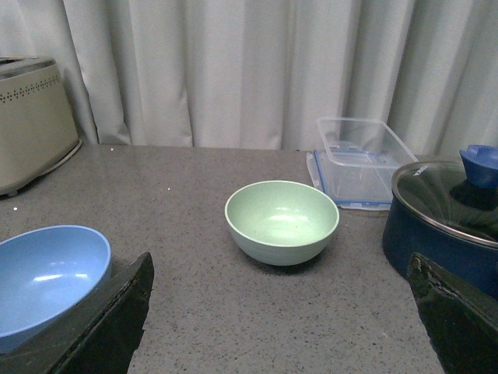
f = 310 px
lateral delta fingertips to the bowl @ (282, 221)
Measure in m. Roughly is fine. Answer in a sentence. The horizontal offset in the image from the tool tip to the bowl @ (282, 221) is 0.04 metres to the right.
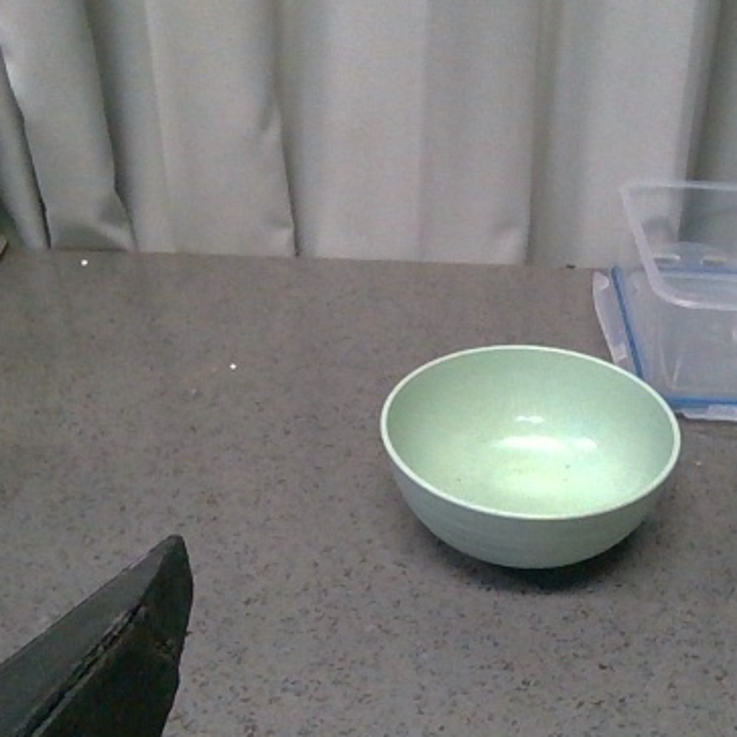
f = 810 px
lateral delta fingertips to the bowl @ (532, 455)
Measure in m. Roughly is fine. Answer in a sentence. The horizontal offset in the image from the tool tip to the bowl @ (532, 455) is 0.04 metres to the right.
